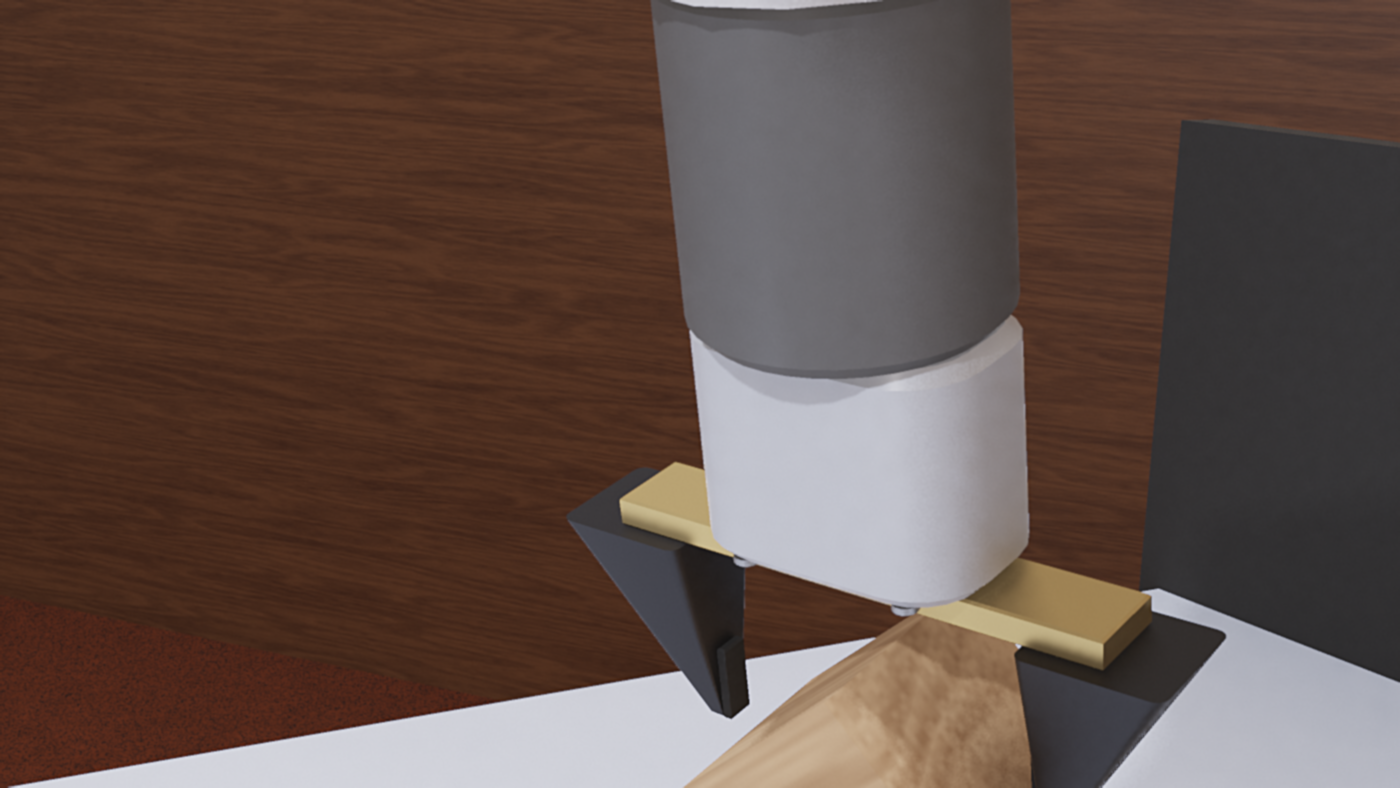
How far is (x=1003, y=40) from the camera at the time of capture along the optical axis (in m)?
0.321

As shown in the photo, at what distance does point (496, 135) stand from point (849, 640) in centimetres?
92.0

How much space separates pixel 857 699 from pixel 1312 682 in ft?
1.623

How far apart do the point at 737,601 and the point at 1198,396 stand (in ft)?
1.734

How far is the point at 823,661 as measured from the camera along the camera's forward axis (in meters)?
0.809

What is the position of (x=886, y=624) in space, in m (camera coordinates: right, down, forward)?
(0.270, 0.333, 2.991)

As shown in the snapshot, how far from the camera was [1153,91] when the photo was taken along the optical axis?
269.9 centimetres

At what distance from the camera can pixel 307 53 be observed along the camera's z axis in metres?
3.232

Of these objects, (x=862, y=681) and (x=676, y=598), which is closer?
(x=862, y=681)

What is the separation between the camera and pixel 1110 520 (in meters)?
2.824

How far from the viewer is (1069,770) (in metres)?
0.354

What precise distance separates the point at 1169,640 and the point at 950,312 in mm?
69

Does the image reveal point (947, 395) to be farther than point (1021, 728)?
No

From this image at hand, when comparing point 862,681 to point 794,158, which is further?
point 862,681

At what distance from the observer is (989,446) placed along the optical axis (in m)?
0.342

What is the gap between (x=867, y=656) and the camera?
388 millimetres

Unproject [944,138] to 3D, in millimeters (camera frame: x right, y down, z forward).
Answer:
(37, -39, 314)

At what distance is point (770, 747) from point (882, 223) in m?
0.109

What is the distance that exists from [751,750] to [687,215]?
0.105 m

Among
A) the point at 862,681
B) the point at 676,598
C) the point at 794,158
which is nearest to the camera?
the point at 794,158

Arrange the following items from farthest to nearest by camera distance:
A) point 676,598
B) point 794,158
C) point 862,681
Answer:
point 676,598 → point 862,681 → point 794,158

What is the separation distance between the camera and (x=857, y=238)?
0.317m

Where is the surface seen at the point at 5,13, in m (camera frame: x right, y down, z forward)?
(-1.165, -0.638, 3.468)
